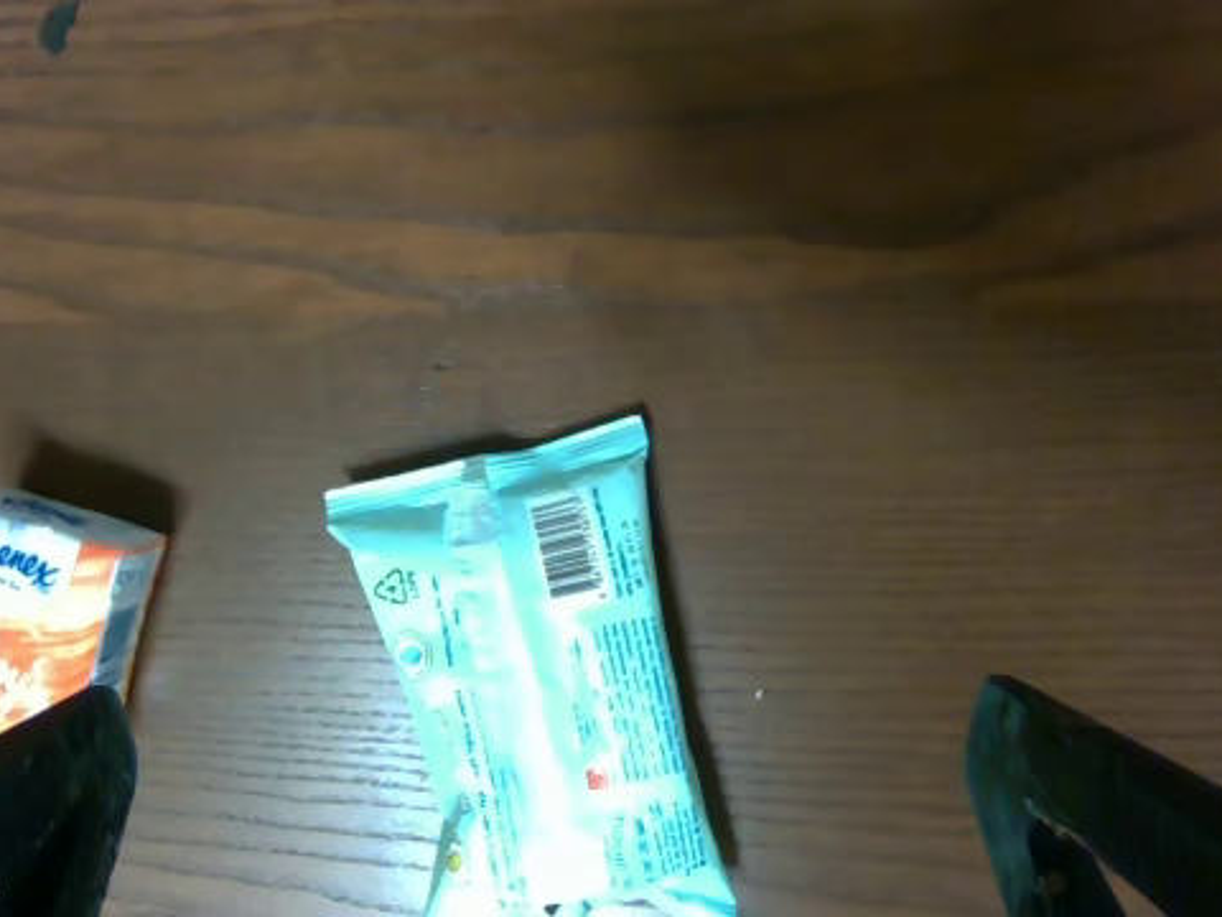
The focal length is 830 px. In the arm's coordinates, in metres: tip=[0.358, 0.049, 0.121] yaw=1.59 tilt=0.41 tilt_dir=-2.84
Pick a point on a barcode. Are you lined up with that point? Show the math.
Barcode: at (561, 523)
Spot straight below the gripper: (591, 581)
Error right in the image: about -0.008 m
Error up in the image: about 0.014 m
Image right, in the arm's axes = (cos(yaw), sin(yaw)) = (cos(1.59), sin(1.59)) = (-0.019, 1.000)
Image up, in the arm's axes = (-sin(yaw), cos(yaw)) = (-1.000, -0.019)
Move = error right * image right + error up * image up = -0.008 * (-0.019, 1.000) + 0.014 * (-1.000, -0.019) = (-0.014, -0.008) m
New position = tip + move = (0.358, 0.049) + (-0.014, -0.008) = (0.344, 0.041) m
Distance to move = sqrt((-0.014)^2 + (-0.008)^2) = 0.016 m
Lined up (within 0.02 m)? 0.016 < 0.02, so yes
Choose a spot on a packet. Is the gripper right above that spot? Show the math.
Packet: at (42, 571)
Spot straight below the gripper: (591, 581)
Error right in the image: about -0.141 m
Error up in the image: about 0.001 m
Image right, in the arm's axes = (cos(yaw), sin(yaw)) = (cos(1.59), sin(1.59)) = (-0.019, 1.000)
Image up, in the arm's axes = (-sin(yaw), cos(yaw)) = (-1.000, -0.019)
Move = error right * image right + error up * image up = -0.141 * (-0.019, 1.000) + 0.001 * (-1.000, -0.019) = (0.002, -0.141) m
New position = tip + move = (0.358, 0.049) + (0.002, -0.141) = (0.360, -0.092) m
Distance to move = sqrt(0.002^2 + (-0.141)^2) = 0.141 m
Lined up (within 0.02 m)? 0.141 >= 0.02, so no
